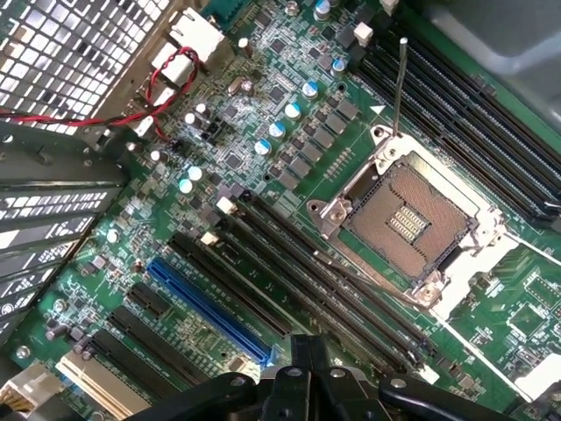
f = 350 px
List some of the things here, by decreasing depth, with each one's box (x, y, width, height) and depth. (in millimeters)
- black PCIe slot: [90, 331, 89, 68]; 212 mm
- white PCI slot: [56, 352, 94, 68]; 208 mm
- black PCIe slot: [108, 306, 101, 80]; 208 mm
- white plastic connector: [3, 363, 62, 53]; 208 mm
- black RAM slot: [126, 282, 45, 36]; 205 mm
- green motherboard: [4, 0, 557, 411]; 204 mm
- black PCIe slot: [221, 219, 186, 156]; 203 mm
- black PCIe slot: [240, 213, 175, 147]; 203 mm
- blue PCIe slot: [147, 258, 125, 107]; 203 mm
- black PCIe slot: [168, 232, 123, 105]; 201 mm
- blue and silver capacitor: [254, 139, 19, 17]; 194 mm
- blue and silver capacitor: [268, 122, 18, 17]; 192 mm
- blue and silver capacitor: [285, 103, 17, 18]; 191 mm
- black PCIe slot: [355, 61, 181, 160]; 190 mm
- blue and silver capacitor: [302, 81, 17, 19]; 189 mm
- black PCIe slot: [375, 58, 175, 155]; 189 mm
- blue and silver capacitor: [330, 58, 17, 19]; 187 mm
- white plastic connector: [170, 8, 63, 63]; 169 mm

